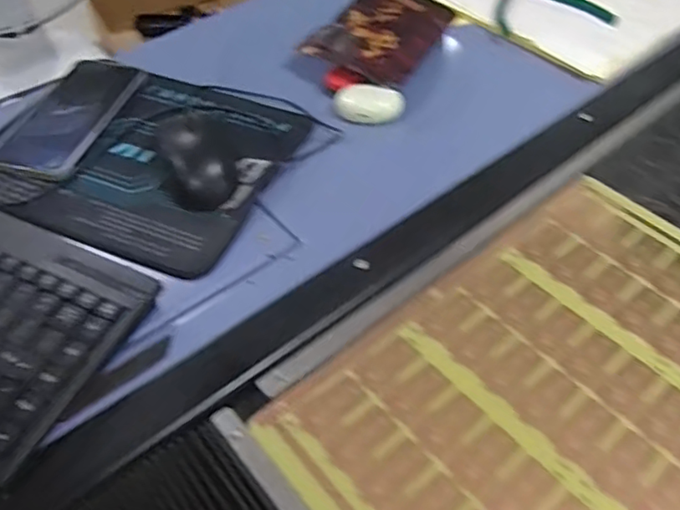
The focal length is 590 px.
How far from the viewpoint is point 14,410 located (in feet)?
1.05

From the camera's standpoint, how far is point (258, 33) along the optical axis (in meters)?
0.64

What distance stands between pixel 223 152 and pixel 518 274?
0.809 feet

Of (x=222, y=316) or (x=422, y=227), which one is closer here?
(x=222, y=316)

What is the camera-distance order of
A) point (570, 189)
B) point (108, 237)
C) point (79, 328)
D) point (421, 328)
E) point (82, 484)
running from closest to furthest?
point (82, 484) < point (79, 328) < point (421, 328) < point (108, 237) < point (570, 189)

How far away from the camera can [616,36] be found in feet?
2.05

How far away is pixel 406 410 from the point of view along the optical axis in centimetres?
35.5

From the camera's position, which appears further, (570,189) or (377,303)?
(570,189)

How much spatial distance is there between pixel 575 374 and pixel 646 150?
241mm

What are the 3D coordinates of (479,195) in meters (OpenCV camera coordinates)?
(0.111, -0.048, 0.479)

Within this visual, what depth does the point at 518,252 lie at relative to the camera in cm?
43.9

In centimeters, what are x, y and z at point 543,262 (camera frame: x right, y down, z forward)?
(14.5, 0.6, 43.3)

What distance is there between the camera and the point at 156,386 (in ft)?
1.18

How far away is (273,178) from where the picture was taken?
47.9cm

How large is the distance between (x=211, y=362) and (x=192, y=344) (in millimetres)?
19

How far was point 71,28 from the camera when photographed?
999 millimetres

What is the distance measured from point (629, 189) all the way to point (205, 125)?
13.63 inches

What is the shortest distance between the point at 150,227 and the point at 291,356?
0.512 ft

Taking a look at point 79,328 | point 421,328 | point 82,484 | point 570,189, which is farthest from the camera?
point 570,189

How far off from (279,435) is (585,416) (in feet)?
0.59

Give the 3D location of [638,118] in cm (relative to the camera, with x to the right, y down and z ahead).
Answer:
(26.6, -12.2, 54.5)

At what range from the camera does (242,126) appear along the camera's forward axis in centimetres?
50.3

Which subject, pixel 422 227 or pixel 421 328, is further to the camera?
pixel 422 227
